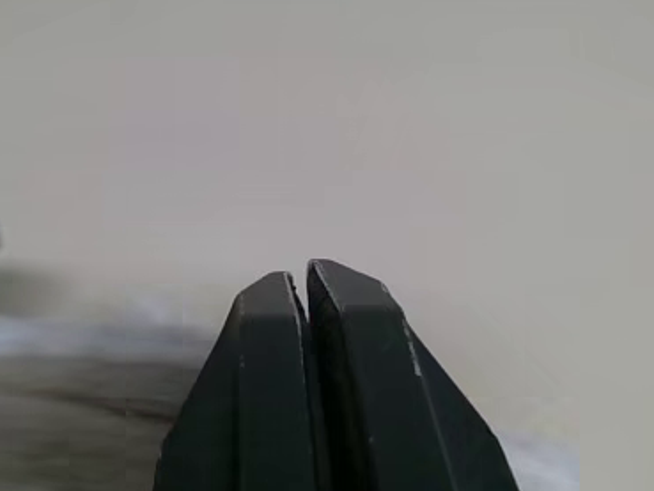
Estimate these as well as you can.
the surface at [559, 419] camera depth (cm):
12
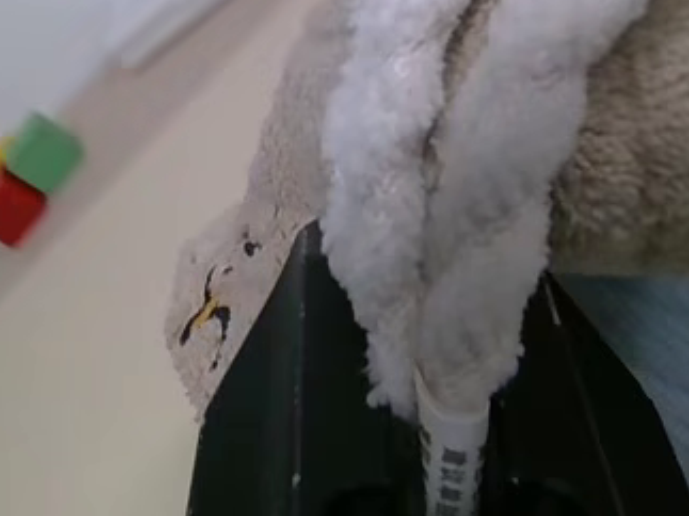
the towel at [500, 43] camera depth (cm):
6
